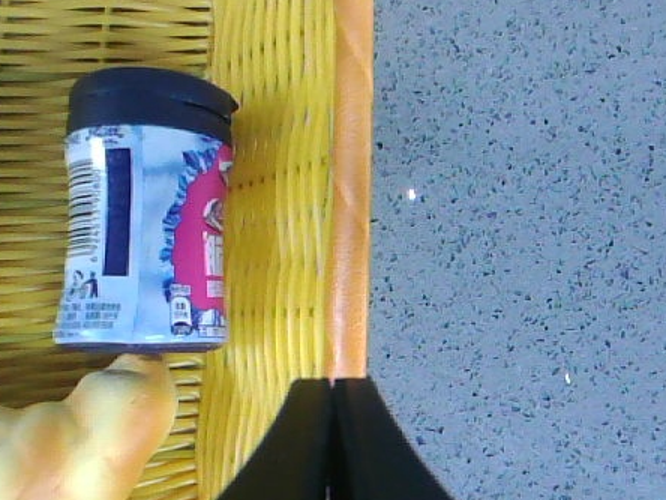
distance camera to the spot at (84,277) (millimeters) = 204
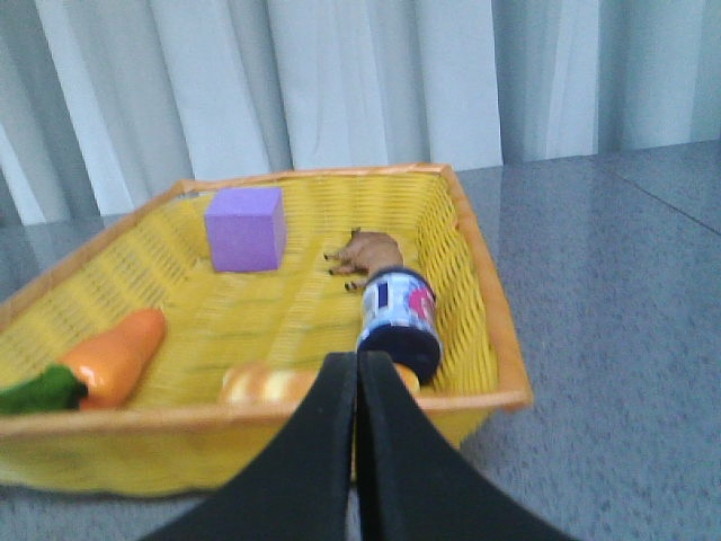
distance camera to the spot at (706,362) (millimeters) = 331
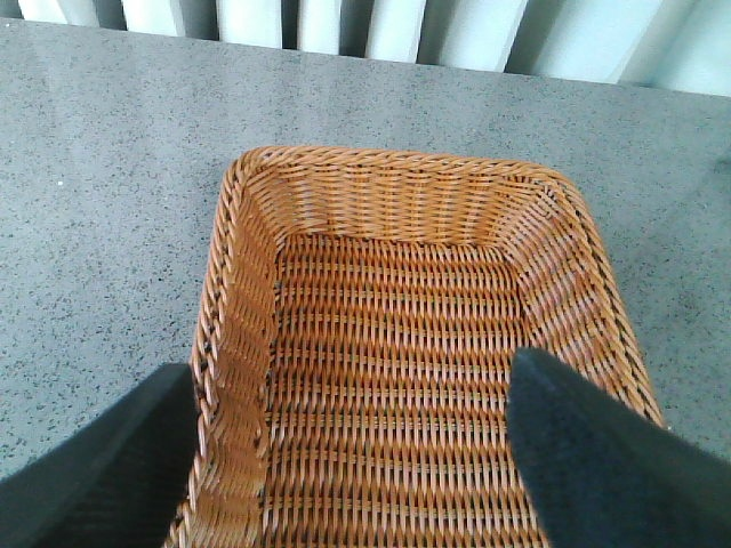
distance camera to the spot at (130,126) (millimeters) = 473
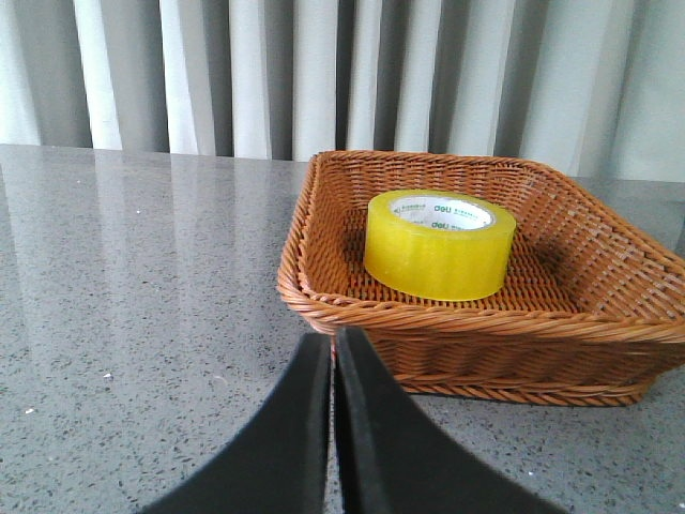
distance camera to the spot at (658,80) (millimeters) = 721
